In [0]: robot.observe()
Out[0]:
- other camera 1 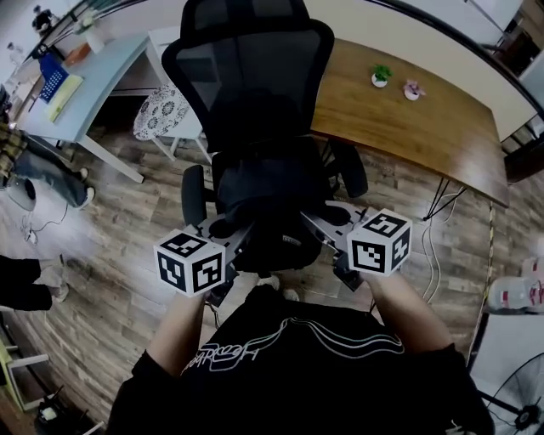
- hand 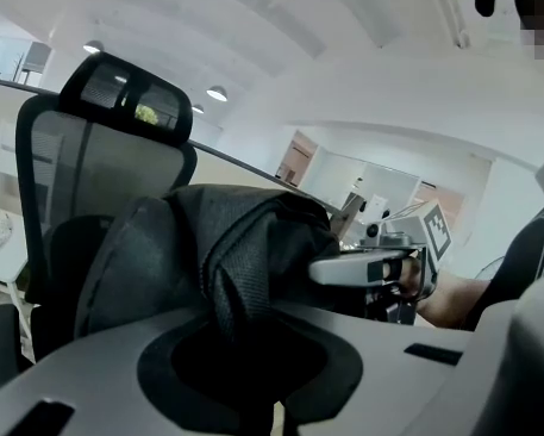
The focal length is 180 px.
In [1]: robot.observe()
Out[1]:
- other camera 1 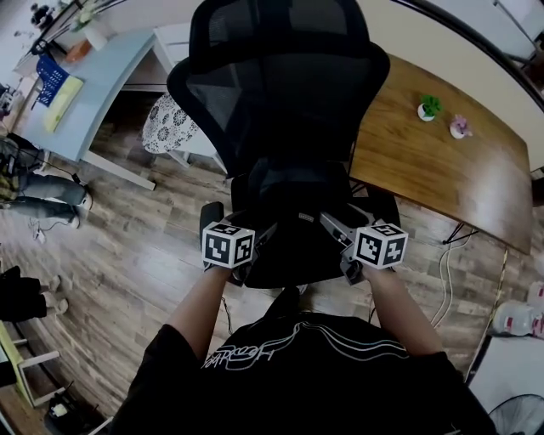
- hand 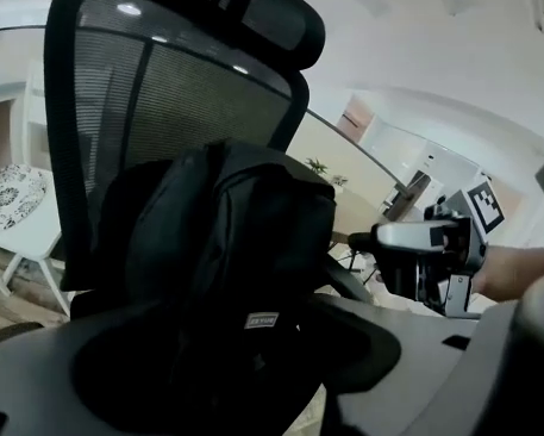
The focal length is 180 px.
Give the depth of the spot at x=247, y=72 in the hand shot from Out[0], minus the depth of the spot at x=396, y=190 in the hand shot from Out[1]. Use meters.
1.94 meters

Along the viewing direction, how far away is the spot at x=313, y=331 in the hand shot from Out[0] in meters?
0.07 meters

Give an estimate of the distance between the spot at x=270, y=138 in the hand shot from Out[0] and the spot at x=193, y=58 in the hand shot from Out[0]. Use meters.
2.84 meters

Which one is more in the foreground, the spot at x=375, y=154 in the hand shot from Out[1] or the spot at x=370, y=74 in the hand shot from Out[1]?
The spot at x=370, y=74 in the hand shot from Out[1]

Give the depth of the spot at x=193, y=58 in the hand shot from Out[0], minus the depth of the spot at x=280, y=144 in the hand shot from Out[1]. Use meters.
2.75 meters

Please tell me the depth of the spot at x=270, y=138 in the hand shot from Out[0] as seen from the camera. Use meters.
3.88 meters

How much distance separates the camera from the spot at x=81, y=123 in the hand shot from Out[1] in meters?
0.14 meters

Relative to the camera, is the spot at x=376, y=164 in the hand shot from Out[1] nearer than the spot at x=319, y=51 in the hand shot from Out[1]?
No

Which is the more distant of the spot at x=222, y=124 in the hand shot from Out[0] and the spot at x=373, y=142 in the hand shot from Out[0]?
The spot at x=222, y=124 in the hand shot from Out[0]

